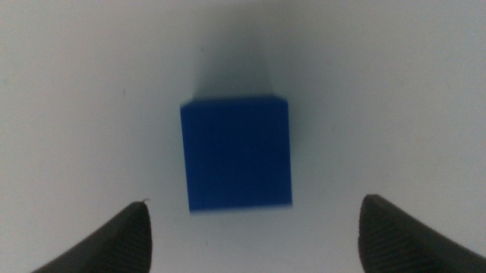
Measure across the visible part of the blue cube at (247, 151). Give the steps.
Physical size ≈ 5.2 cm
Opposite edges: (184, 155), (290, 149)
Size in the image = √((290 − 184)² + (155 − 149)²) = 106 px
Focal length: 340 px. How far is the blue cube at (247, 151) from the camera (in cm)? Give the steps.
Distance = focal length × physical size / size in the image = 340 × 5.2 / 106 = 16.7 cm
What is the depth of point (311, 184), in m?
0.22
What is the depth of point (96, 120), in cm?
20.8
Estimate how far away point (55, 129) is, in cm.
20.7
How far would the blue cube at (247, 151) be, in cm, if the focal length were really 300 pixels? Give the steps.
Distance = focal length × physical size / size in the image = 300 × 5.2 / 106 = 14.7 cm
